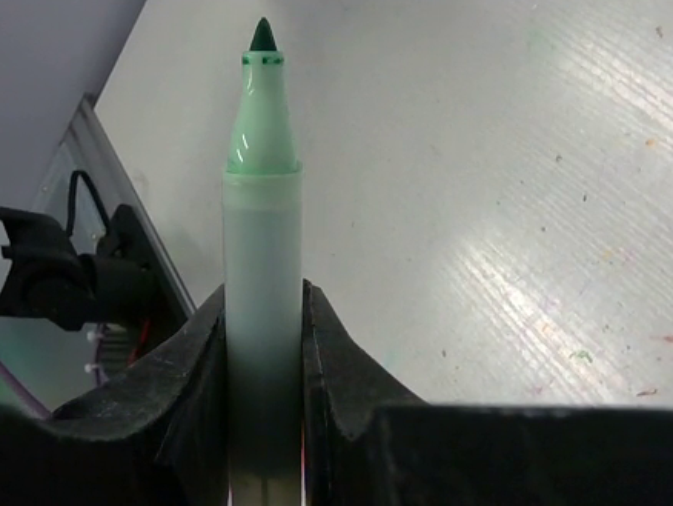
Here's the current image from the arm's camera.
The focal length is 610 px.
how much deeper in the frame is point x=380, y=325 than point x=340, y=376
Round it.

31 centimeters

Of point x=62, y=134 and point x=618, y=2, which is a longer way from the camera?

point x=62, y=134

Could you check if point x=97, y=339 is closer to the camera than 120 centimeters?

yes

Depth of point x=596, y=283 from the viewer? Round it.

31 centimeters

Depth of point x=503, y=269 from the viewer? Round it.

34 centimeters

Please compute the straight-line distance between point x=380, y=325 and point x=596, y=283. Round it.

14 centimeters

